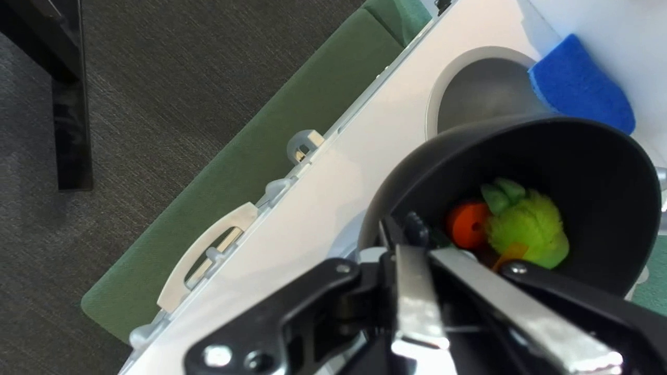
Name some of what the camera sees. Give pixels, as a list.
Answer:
- black bowl [609,172]

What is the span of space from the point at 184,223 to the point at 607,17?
0.62 meters

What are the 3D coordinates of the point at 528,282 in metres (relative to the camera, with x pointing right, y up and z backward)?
(0.058, -0.028, -0.115)

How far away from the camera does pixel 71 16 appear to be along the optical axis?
95.3cm

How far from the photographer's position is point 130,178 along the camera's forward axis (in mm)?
1005

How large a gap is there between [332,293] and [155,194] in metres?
1.04

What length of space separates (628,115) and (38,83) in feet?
3.89

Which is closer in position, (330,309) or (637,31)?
(330,309)

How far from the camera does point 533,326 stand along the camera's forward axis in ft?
0.28

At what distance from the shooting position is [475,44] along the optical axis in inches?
13.36

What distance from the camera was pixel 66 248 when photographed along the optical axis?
0.95 metres

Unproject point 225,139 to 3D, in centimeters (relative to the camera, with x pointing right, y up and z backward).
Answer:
(-31.4, 14.2, -109.1)

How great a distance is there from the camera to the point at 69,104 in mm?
925

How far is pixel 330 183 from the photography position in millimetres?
286

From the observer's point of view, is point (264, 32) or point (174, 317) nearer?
point (174, 317)

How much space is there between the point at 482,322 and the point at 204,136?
1071 mm

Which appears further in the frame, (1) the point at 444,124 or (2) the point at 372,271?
(1) the point at 444,124

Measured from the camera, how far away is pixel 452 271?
120 millimetres
